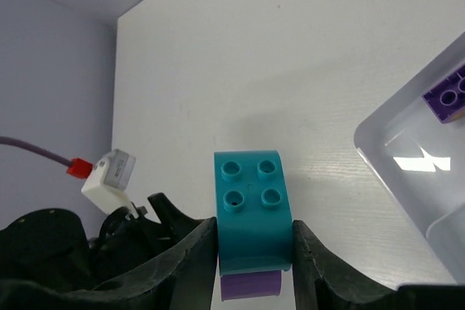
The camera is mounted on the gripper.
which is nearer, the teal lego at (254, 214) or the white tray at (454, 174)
Should be the teal lego.
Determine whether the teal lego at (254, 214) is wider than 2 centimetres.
Yes
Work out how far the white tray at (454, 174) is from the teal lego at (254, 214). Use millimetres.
I get 222 millimetres.
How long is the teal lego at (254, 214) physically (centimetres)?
I'd put the teal lego at (254, 214) at 5.8 centimetres.
